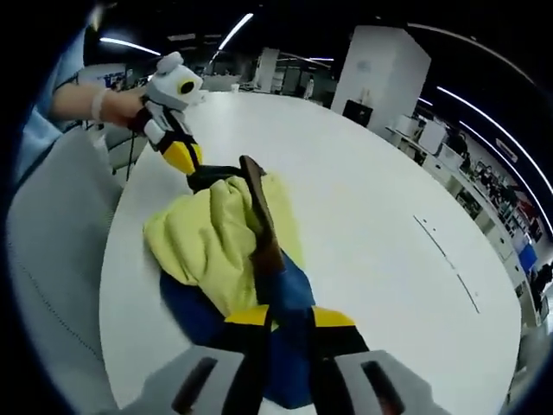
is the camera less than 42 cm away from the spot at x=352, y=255 yes
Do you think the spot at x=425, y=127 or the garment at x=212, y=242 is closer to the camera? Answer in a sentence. Between the spot at x=425, y=127 and the garment at x=212, y=242, the one more in the foreground is the garment at x=212, y=242.
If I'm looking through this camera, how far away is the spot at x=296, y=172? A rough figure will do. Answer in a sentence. The range from the camera to the spot at x=296, y=172 is 35 cm.
